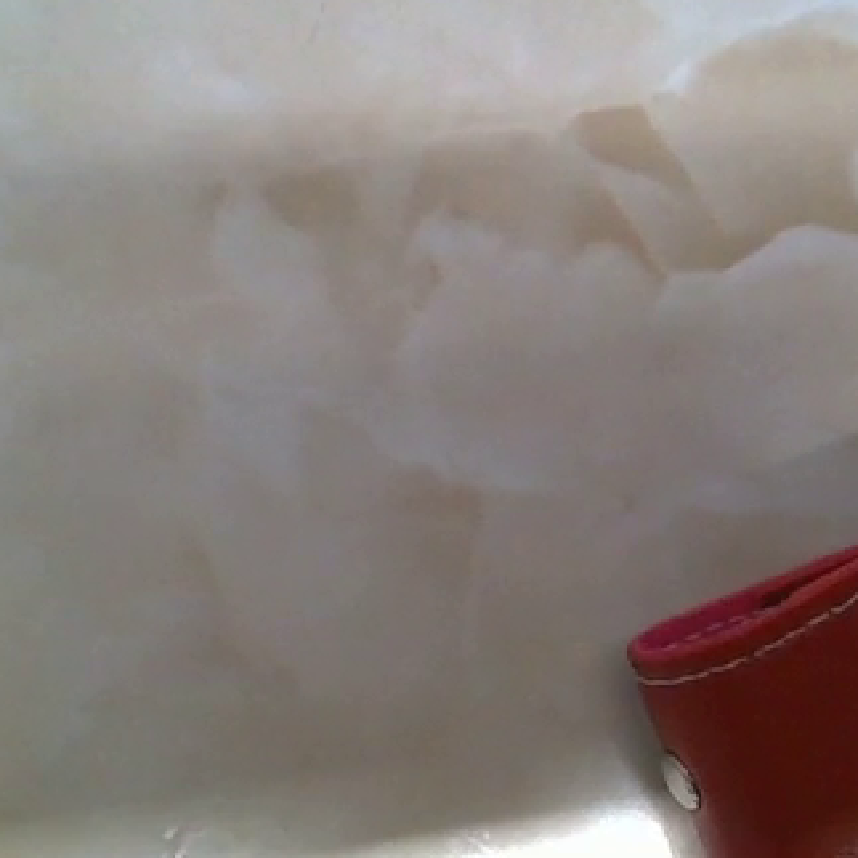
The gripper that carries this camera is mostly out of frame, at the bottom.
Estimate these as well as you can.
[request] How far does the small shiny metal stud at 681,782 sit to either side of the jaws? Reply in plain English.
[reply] I'd say 1.0 inches to the right.
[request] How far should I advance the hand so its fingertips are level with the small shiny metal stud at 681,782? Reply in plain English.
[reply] Approx. 0.8 inches.
